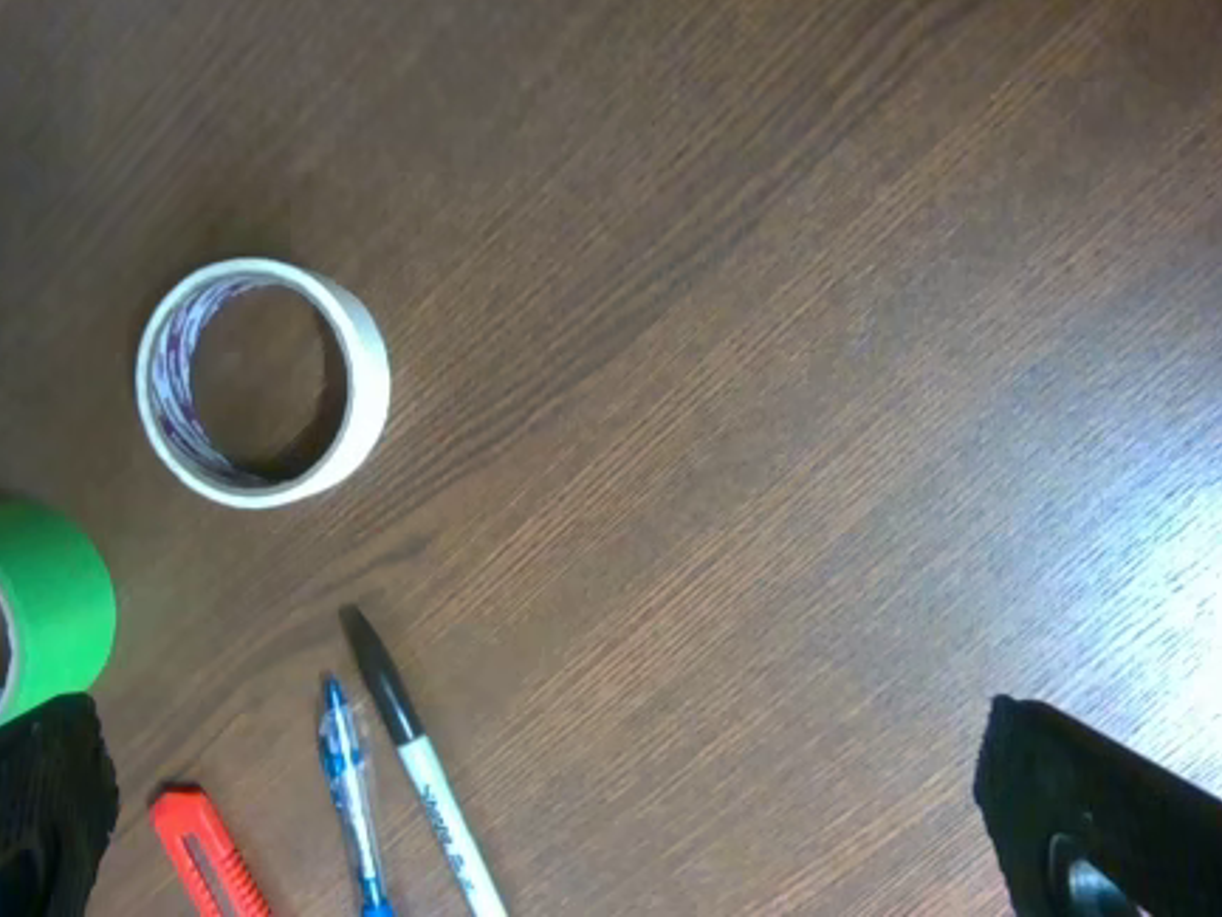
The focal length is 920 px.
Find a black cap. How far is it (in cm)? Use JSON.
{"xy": [382, 681], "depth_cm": 34.5}
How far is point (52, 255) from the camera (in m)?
0.37
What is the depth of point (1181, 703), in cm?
30.4
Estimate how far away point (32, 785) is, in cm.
8.0
